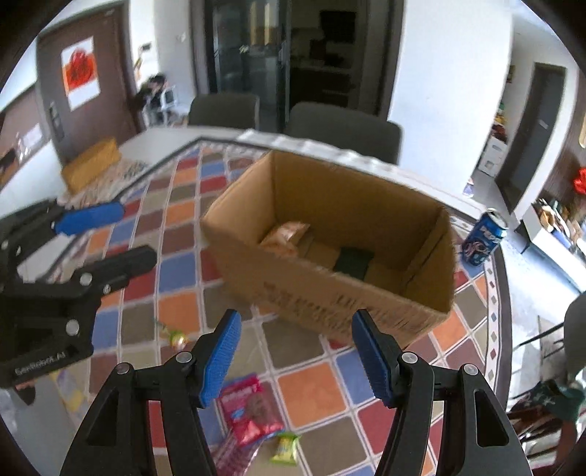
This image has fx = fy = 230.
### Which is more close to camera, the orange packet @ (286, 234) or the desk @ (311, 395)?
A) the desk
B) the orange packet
A

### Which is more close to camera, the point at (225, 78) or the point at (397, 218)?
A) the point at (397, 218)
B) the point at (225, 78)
A

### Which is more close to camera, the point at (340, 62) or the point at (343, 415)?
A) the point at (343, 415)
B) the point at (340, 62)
A

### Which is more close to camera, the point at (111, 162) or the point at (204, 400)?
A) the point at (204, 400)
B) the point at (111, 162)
A

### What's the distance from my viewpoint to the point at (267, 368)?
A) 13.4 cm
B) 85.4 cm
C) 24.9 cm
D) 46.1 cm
C

